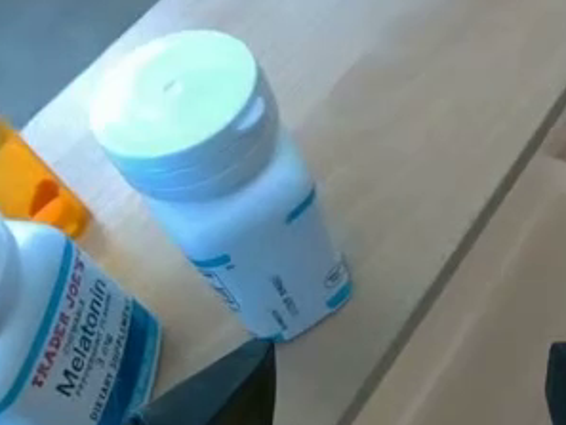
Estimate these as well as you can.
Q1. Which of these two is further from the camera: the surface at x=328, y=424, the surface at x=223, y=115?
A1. The surface at x=328, y=424

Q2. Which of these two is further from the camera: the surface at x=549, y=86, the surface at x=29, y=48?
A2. The surface at x=29, y=48

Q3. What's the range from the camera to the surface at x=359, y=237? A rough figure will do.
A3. 204 mm

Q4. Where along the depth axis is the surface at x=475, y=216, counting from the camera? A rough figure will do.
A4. 195 mm

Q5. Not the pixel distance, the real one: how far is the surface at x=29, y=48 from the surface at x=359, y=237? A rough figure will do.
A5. 2244 mm

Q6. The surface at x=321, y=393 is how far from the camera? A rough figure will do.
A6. 176 mm

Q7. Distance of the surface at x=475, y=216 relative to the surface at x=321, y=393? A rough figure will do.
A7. 75 mm

